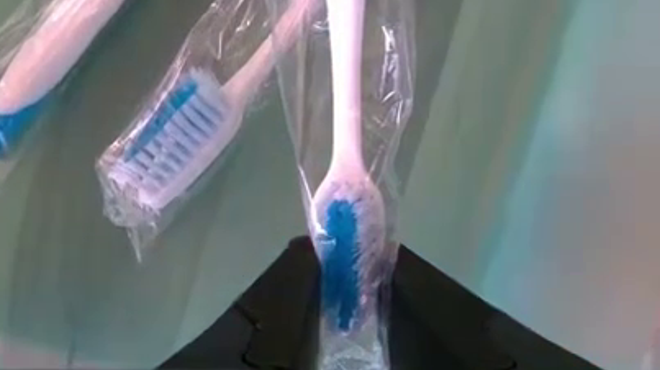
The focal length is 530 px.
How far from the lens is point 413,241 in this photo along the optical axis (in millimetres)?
139

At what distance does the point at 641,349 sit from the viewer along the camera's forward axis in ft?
0.485

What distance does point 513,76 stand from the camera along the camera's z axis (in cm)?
14.3

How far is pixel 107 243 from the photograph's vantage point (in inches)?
4.90

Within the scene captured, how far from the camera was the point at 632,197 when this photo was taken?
0.488 feet

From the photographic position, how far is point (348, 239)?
0.090 m

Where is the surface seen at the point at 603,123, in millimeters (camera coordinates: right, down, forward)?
(74, -17, 147)

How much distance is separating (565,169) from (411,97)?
0.152 ft

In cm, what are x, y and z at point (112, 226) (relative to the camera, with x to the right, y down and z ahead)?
(-5.3, 1.0, 12.5)

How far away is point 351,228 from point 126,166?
5.5 cm

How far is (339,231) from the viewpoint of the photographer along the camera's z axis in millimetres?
90

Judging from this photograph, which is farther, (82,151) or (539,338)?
(82,151)

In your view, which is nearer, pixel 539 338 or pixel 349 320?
pixel 539 338

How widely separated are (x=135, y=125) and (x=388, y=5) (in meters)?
0.070

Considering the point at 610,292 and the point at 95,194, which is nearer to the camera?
the point at 95,194

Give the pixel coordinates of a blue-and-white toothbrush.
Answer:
[343, 79]

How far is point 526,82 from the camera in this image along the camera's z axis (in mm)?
143

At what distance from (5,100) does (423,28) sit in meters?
0.103
